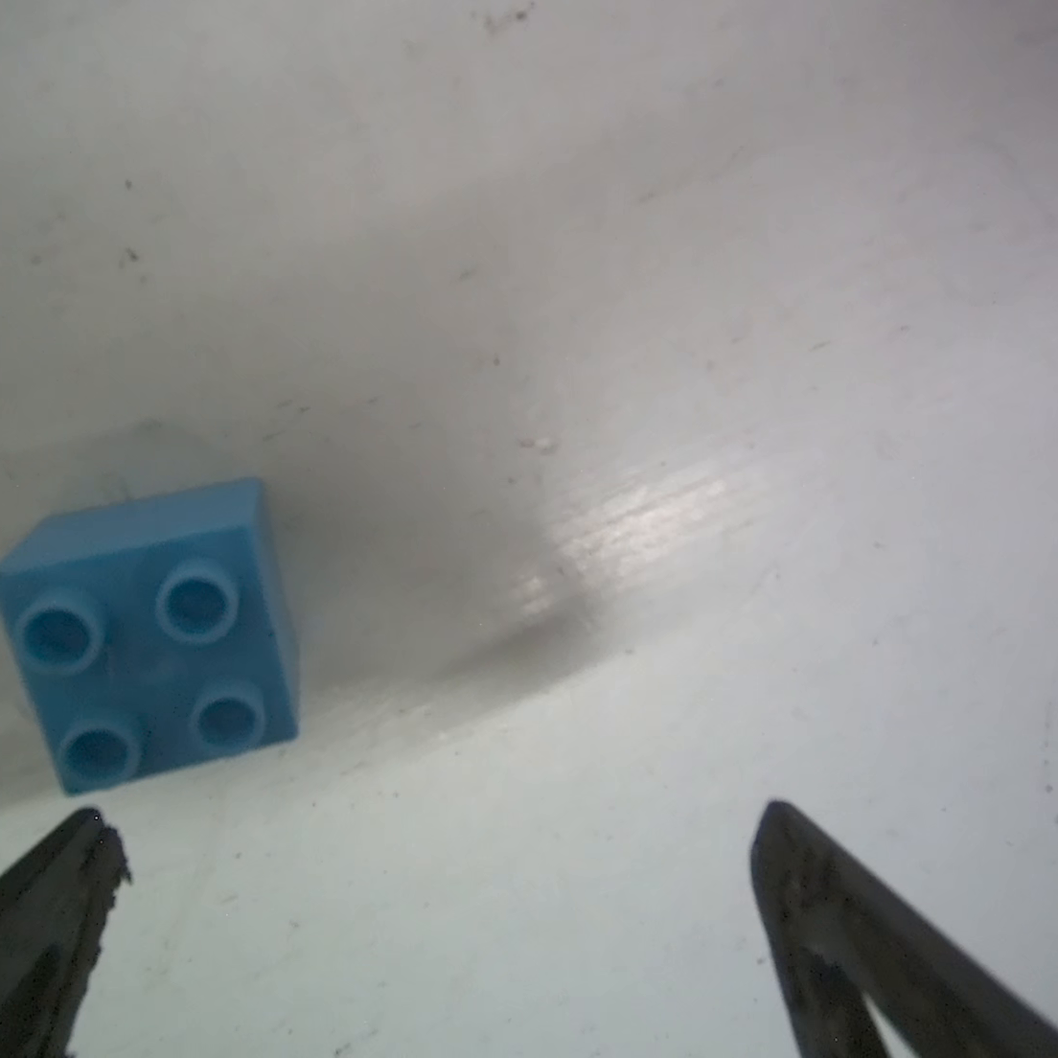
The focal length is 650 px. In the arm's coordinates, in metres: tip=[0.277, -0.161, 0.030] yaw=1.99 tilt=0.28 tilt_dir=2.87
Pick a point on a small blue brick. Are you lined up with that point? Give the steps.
Small blue brick: at (149, 634)
Where the gripper would land: (415, 737)
Offset right in the picture ≈ -0.036 m
Offset up in the picture ≈ 0.034 m
Picture right, in the arm's axes = (cos(yaw), sin(yaw)) = (cos(1.99), sin(1.99)) = (-0.407, 0.913)
Picture up, in the arm's axes = (-sin(yaw), cos(yaw)) = (-0.913, -0.407)
Move = offset right * picture right + offset up * picture up = -0.036 * (-0.407, 0.913) + 0.034 * (-0.913, -0.407) = (-0.016, -0.047) m
Target = tip + move = (0.277, -0.161) + (-0.016, -0.047) = (0.261, -0.208) m
Length of the move = sqrt((-0.016)^2 + (-0.047)^2) = 0.050 m
Lined up (within 0.02 m)? 0.050 >= 0.02, so no
